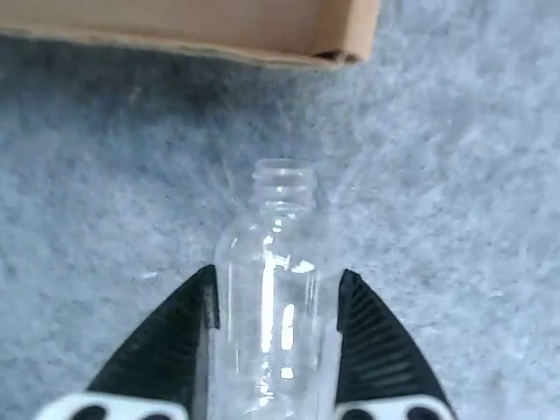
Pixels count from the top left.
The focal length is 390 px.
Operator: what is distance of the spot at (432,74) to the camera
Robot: About 10.5 centimeters.
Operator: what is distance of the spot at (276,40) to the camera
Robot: About 10.3 centimeters.
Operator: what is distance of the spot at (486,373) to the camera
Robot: About 14.6 centimeters.
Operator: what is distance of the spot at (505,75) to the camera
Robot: About 10.4 centimeters.
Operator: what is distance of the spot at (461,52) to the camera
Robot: About 10.2 centimeters.
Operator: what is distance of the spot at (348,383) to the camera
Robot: About 8.4 centimeters.
